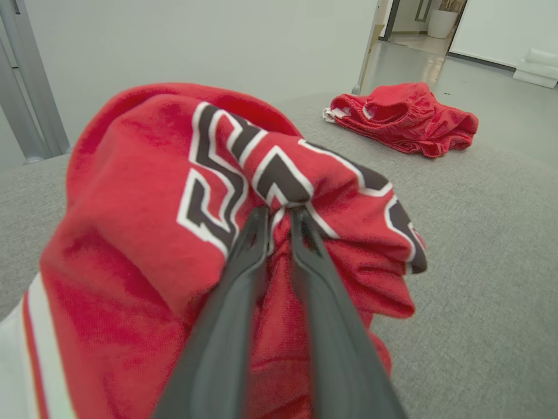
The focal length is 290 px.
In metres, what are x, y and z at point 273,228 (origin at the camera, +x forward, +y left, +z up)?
(0.093, 0.002, -0.006)

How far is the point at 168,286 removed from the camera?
0.07m

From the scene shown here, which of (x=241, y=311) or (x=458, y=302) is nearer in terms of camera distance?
(x=241, y=311)

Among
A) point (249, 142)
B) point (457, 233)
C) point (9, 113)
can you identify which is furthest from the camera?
point (9, 113)

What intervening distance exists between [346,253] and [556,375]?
0.590 feet

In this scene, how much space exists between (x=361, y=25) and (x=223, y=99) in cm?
101.6

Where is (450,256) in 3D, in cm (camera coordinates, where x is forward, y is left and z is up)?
(22.3, -13.3, -3.7)

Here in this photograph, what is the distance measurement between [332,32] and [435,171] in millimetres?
709

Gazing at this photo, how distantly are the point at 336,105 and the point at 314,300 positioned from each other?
0.36 metres

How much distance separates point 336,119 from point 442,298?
0.26 m

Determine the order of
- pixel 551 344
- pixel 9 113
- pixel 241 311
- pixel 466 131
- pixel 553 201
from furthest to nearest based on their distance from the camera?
pixel 9 113 > pixel 466 131 > pixel 553 201 > pixel 551 344 > pixel 241 311

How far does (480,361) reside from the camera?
165mm

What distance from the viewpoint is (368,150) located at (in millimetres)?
347

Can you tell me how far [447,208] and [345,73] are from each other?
860mm

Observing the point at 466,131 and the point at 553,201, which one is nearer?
the point at 553,201

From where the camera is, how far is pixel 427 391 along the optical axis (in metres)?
0.15

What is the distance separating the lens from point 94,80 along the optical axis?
492mm

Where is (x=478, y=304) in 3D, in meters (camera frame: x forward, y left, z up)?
(0.194, -0.135, -0.064)

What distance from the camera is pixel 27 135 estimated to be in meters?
0.47

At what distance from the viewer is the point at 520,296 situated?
0.678ft

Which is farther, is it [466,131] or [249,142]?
[466,131]

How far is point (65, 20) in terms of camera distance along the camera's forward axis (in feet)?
1.38

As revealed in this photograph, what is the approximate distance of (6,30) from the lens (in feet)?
1.25
